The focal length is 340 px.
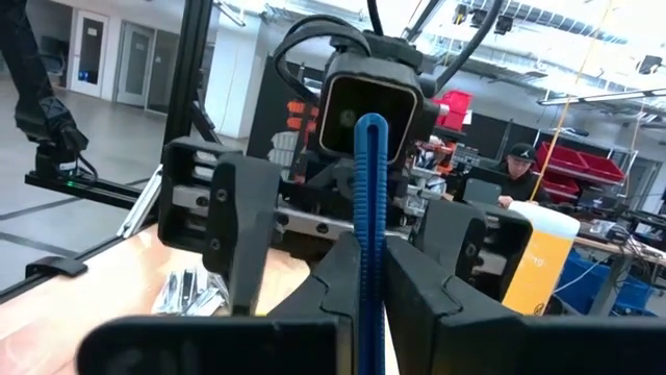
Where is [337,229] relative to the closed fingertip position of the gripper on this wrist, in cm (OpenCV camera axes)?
(-0.9, 0.1, 5.8)

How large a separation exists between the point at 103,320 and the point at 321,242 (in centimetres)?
34.0

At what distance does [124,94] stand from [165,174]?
5598mm

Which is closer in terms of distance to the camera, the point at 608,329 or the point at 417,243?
the point at 608,329

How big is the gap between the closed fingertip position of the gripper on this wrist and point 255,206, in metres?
0.055

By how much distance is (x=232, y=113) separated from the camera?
15.676ft

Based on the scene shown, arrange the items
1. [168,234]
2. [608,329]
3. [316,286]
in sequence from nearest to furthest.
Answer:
[608,329]
[316,286]
[168,234]

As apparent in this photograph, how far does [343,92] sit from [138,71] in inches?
219.67

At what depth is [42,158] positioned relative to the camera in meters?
0.648

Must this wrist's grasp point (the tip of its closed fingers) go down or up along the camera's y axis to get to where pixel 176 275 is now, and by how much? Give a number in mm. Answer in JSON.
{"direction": "down", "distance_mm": 100}

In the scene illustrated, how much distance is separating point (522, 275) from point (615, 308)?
2.830 meters

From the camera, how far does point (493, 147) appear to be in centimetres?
443.0

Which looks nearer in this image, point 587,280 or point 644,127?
point 587,280

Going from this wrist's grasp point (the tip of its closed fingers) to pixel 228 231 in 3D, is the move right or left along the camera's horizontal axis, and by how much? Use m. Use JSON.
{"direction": "left", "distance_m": 0.059}

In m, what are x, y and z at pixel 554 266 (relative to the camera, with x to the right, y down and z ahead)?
(0.348, 0.121, 0.531)

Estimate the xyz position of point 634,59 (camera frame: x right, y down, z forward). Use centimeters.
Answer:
(362.3, -157.1, 404.6)

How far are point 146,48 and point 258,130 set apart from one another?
7.910ft

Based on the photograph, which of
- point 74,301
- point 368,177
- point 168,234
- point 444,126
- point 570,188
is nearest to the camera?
point 368,177

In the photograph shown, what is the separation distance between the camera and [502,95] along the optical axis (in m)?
4.559

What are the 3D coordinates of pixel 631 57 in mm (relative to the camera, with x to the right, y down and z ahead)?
(3586, -1596, 4046)

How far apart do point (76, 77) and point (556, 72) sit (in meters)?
6.463

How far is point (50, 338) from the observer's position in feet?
1.083

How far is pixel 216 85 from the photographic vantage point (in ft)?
15.522

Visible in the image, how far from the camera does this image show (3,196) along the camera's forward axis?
2.309 metres

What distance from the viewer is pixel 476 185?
2082 millimetres

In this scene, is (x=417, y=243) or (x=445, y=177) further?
(x=445, y=177)

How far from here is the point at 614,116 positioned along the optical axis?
14.330 ft
